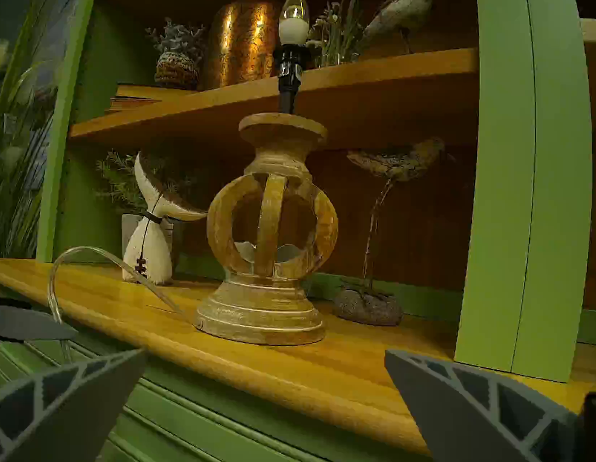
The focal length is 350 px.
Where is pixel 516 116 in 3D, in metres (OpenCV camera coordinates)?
(0.203, -0.107, 0.320)

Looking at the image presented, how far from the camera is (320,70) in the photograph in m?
0.447

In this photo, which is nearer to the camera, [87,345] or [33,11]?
[87,345]

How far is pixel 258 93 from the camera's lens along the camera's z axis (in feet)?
1.599

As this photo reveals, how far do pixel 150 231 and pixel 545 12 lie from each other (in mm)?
623

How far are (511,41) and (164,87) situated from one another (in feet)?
2.186

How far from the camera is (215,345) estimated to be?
0.942 feet

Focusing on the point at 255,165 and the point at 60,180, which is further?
the point at 60,180

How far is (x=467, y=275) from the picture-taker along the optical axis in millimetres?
325

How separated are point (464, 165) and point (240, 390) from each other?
504 millimetres

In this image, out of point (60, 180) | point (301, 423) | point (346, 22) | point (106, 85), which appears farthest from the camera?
point (106, 85)

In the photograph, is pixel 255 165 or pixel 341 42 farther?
pixel 341 42

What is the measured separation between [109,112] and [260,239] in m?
0.614

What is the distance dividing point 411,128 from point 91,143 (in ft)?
2.304

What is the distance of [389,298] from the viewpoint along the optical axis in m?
0.476

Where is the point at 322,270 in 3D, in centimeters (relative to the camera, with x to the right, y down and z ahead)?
(5.0, 7.5, 69.4)

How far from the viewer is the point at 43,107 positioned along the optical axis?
4.248 ft

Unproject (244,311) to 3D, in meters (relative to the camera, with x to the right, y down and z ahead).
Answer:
(-0.049, 0.074, 0.318)

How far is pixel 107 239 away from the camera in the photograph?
83.1 cm

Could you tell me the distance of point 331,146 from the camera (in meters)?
0.655

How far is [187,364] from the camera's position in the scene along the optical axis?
26.8 cm

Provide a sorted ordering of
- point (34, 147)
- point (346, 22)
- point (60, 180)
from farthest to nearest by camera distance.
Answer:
point (34, 147)
point (60, 180)
point (346, 22)

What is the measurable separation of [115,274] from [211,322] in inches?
17.60
